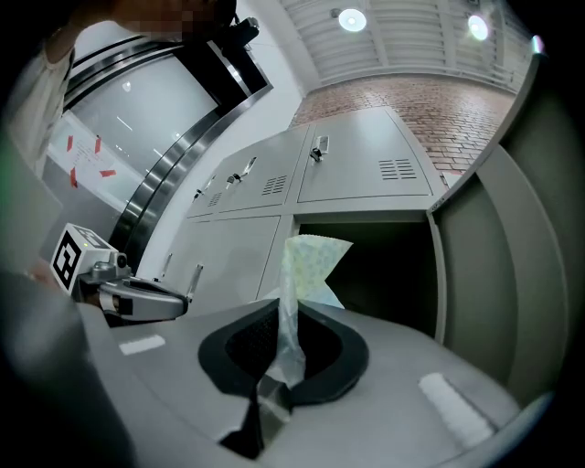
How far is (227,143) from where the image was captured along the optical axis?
0.78 meters

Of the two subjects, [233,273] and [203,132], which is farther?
[203,132]

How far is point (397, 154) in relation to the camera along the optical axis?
0.24 meters

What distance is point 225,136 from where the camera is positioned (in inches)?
29.96

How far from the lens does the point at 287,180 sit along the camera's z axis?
346mm

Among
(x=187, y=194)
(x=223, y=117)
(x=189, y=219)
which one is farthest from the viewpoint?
(x=223, y=117)

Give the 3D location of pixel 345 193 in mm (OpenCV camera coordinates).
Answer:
(103, -76, 253)

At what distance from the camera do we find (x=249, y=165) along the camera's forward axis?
1.613 ft

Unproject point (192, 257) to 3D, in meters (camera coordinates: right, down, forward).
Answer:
(-0.318, 0.080, 0.378)

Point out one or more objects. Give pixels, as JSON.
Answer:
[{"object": "bag", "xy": [306, 266]}]

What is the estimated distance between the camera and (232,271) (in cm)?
28.1

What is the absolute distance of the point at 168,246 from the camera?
1.695 feet

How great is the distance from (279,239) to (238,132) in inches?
40.08

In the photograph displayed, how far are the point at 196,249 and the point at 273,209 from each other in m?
0.29

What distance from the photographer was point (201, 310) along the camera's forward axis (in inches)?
10.40

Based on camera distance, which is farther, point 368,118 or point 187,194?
point 187,194

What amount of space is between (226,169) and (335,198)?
1.901ft

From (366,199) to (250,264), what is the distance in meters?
0.25
